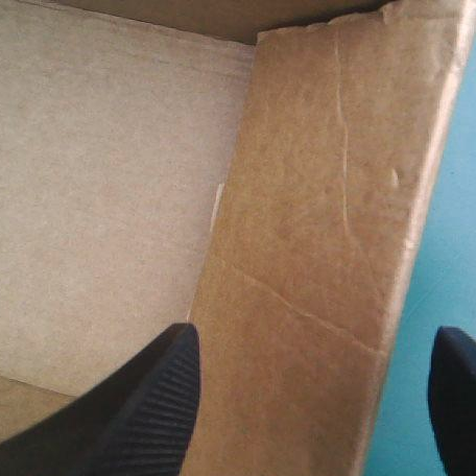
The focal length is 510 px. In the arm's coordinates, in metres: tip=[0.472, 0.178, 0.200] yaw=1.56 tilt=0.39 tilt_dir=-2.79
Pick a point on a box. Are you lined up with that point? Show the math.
Box: at (116, 120)
Where the gripper would land: (345, 298)
Error right in the picture ≈ -0.105 m
Error up in the picture ≈ 0.078 m
Picture right, in the arm's axes = (cos(yaw), sin(yaw)) = (cos(1.56), sin(1.56)) = (0.011, 1.000)
Picture up, in the arm's axes = (-sin(yaw), cos(yaw)) = (-1.000, 0.011)
Move = error right × picture right + error up × picture up = -0.105 × (0.011, 1.000) + 0.078 × (-1.000, 0.011) = (-0.079, -0.104) m
Target = tip + move = (0.472, 0.178) + (-0.079, -0.104) = (0.393, 0.074) m
Length of the move = √((-0.079)² + (-0.104)²) = 0.131 m
Lined up (within 0.02 m)? 0.131 ≥ 0.02, so no
